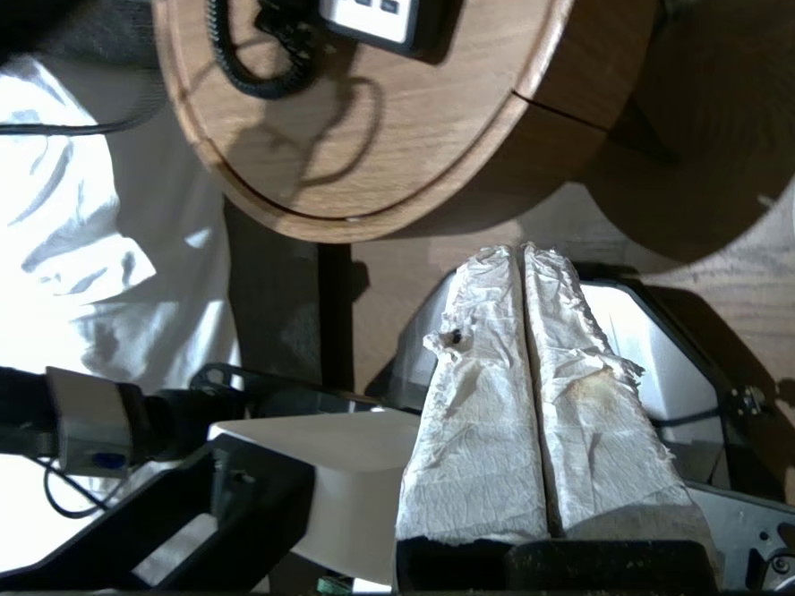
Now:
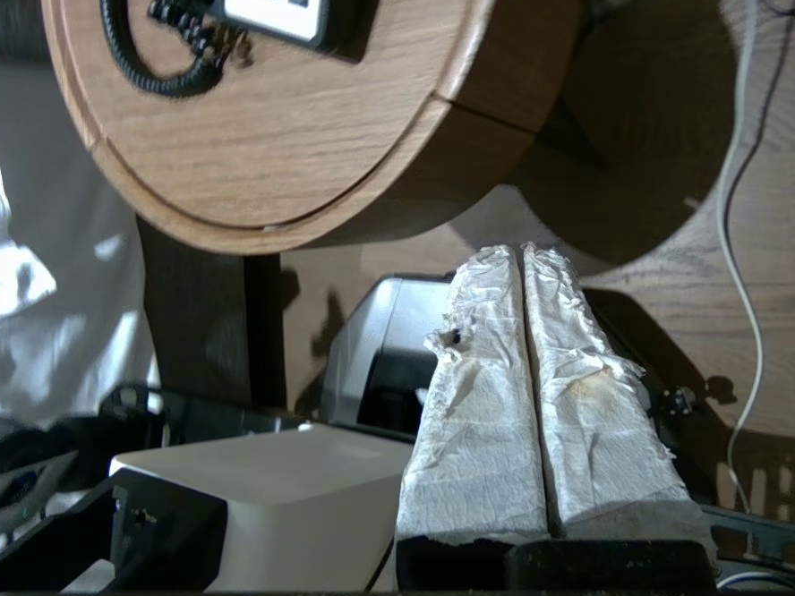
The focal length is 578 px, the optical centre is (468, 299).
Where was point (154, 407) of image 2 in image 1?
[238, 386]
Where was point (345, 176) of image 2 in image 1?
[426, 171]
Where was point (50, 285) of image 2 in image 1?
[150, 272]
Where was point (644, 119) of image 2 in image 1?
[717, 116]
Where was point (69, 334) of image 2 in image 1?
[163, 318]
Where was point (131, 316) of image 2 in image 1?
[216, 303]
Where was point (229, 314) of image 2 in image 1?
[304, 304]
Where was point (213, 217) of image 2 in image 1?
[302, 209]
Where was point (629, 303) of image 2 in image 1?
[697, 302]
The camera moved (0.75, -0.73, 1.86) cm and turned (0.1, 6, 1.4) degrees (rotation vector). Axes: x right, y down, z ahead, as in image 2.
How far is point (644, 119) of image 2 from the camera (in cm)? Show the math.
Match in image 1: (717, 116)
Lens distortion: small
Corrected for the turn = (717, 116) rotated by (-0.1, -6, -1.4) degrees = (644, 119)
Shift in x = 644 - 644 = 0 px, too small to triangulate
Estimated depth ≈ 85.3 cm
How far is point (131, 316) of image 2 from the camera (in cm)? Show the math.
Match in image 1: (216, 303)
Lens distortion: small
Corrected for the turn = (216, 303) rotated by (-0.1, -6, -1.4) degrees = (140, 312)
Shift in x = 140 - 131 = 9 px, too small to triangulate
Estimated depth ≈ 83.6 cm
